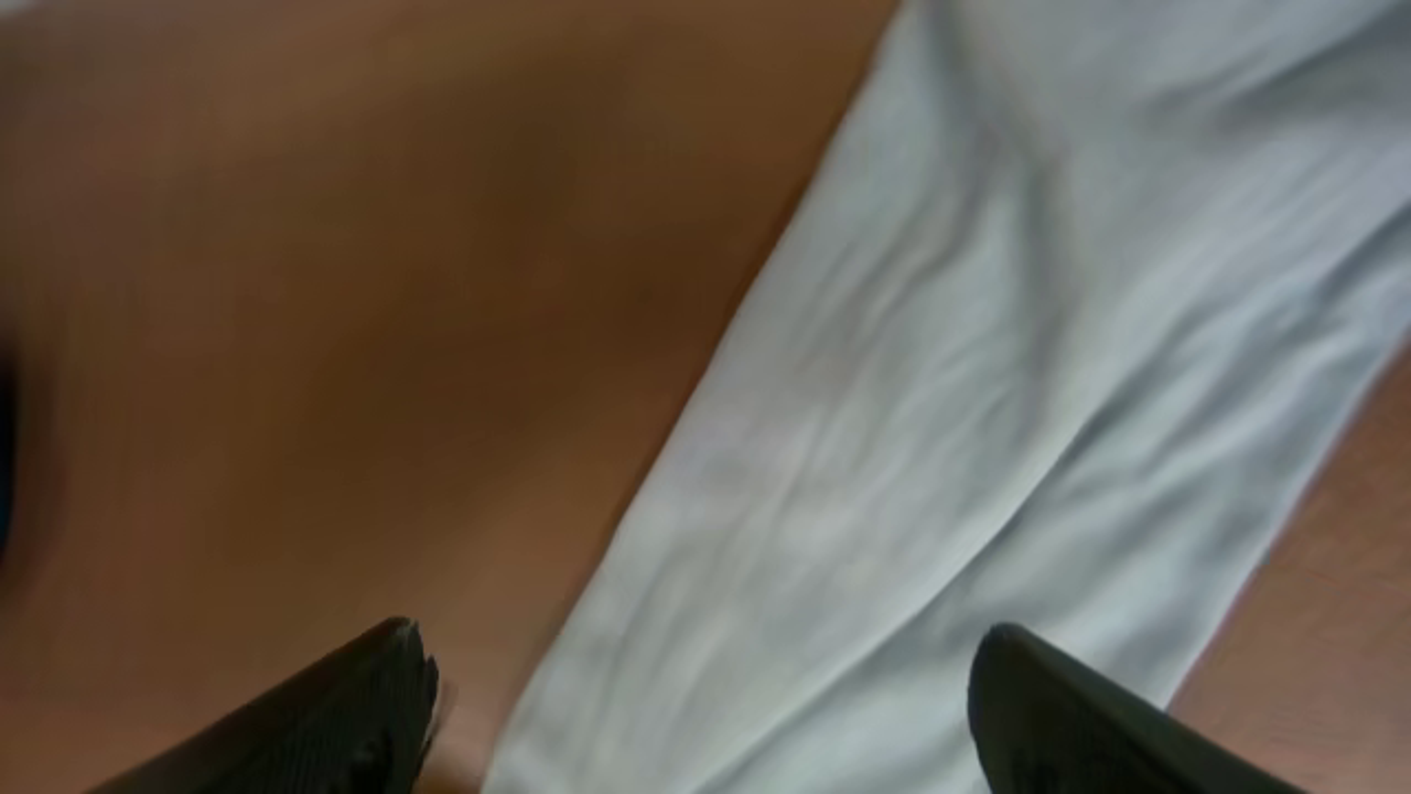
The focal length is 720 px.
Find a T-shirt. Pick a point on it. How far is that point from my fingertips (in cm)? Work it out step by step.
Where the fingertips would meet: pixel (697, 657), depth: about 9.5 cm
T-shirt: pixel (968, 378), depth: about 21.5 cm
Ahead = object depth - fingertip depth = 21.5 - 9.5 = 12.0 cm
Right of the fingertips: about 8.1 cm
Down from the fingertips: about -4.0 cm
Total distance = sqrt(ahead^2 + right^2 + down^2) = sqrt(12.0^2 + 8.1^2 + (-4.0)^2) = 15.0 cm
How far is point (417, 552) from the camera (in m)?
0.284
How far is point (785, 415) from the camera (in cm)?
23.5
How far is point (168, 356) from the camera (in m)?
0.358
